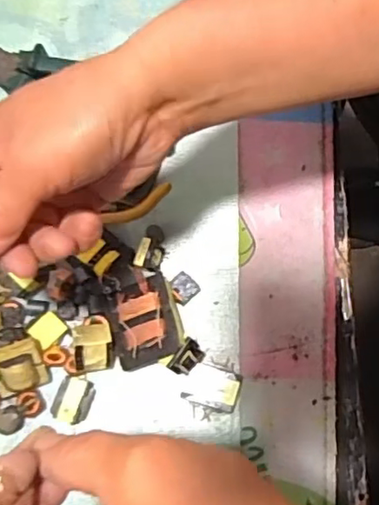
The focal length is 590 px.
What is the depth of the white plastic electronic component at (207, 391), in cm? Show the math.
Edges: (180, 388), (240, 388)
Real size: about 4.4 cm
Size in the image = 240 - 180 = 60 px
Distance = focal length * real size / size in the image = 590 * 4.4 / 60 = 43.3 cm
